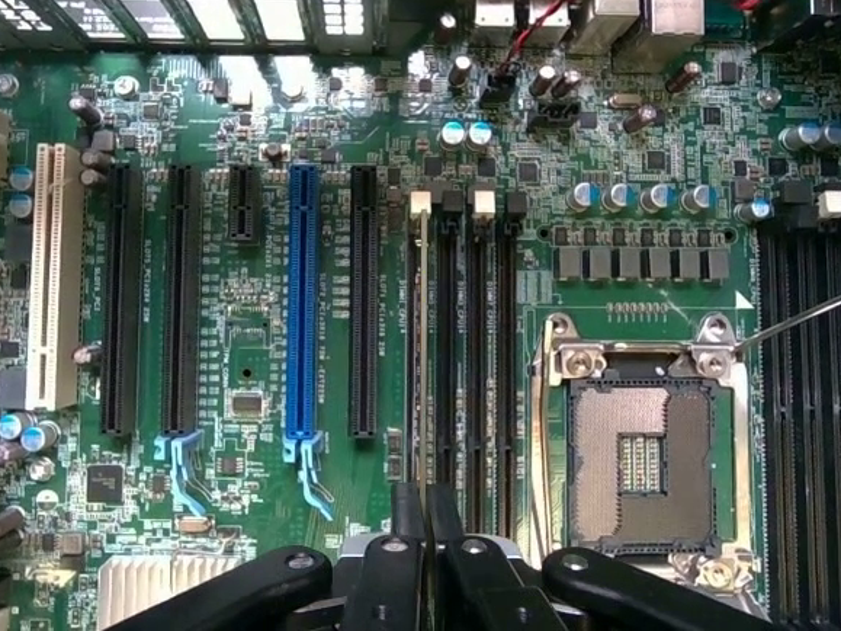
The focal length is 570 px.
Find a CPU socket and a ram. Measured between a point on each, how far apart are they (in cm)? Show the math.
CPU socket: pixel (641, 458), depth ~ 19.6 cm
Ram: pixel (419, 355), depth ~ 19.7 cm
Offset across the image ~ 8.5 cm
Depth offset = 19.7 - 19.6 = 0.1 cm
Straight-line distance = sqrt(offset across the image**2 + depth offset**2) = sqrt(8.5**2 + 0.1**2) = 8.5 cm
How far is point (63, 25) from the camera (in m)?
0.186
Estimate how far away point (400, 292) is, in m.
0.199
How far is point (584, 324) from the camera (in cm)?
19.9
